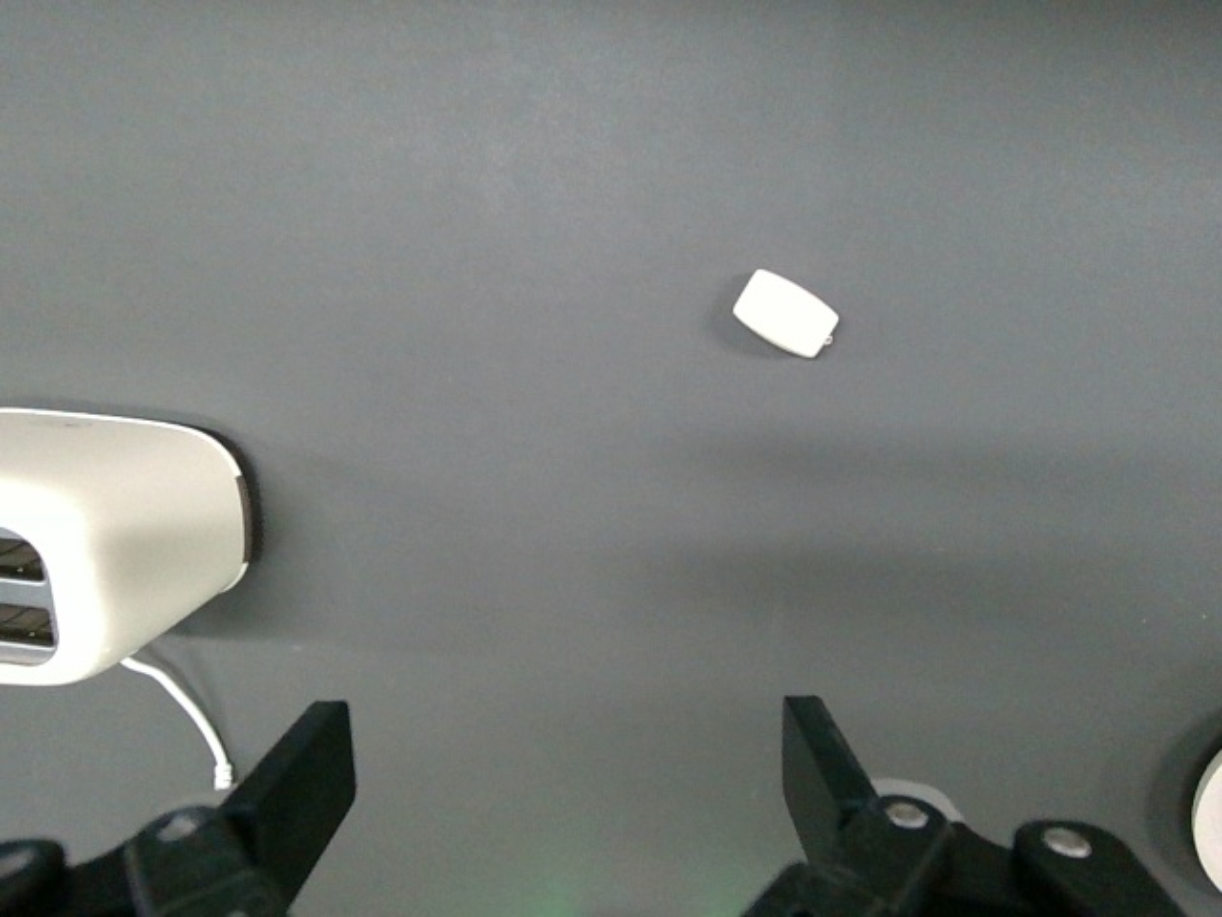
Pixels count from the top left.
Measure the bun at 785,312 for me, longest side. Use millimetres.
Around 67 millimetres long.
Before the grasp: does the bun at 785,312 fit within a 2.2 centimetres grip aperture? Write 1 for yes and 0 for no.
0
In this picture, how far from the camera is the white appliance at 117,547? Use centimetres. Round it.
Somewhere near 43 centimetres.
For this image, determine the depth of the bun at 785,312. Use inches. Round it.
Depth: 19 inches.
